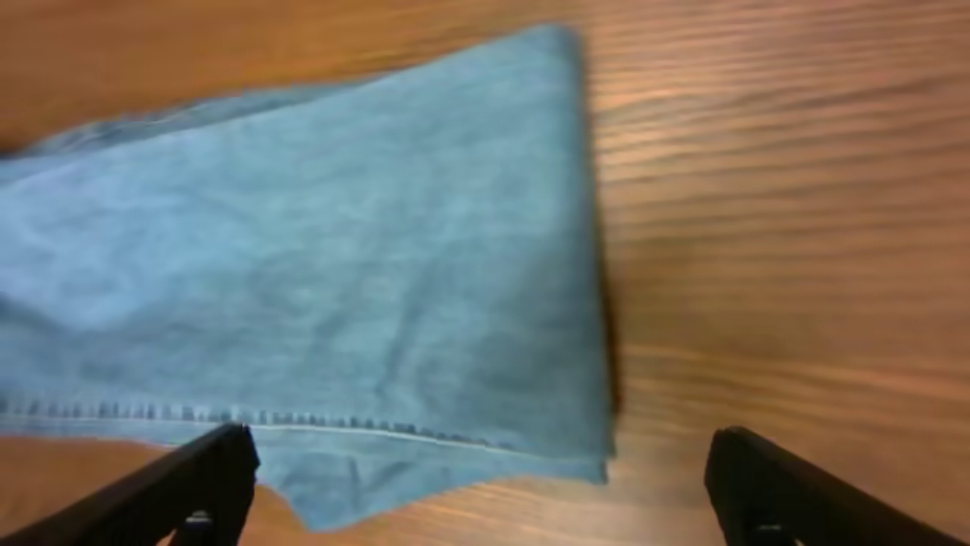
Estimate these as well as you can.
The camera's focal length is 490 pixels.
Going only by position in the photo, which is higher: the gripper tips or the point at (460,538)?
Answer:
The gripper tips are higher in the photo.
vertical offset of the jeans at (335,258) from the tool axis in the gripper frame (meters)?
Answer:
It's 0.034 m down.
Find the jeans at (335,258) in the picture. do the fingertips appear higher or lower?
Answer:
The fingertips are lower in the picture.
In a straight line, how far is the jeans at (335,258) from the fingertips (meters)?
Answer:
0.194 m from the fingertips.
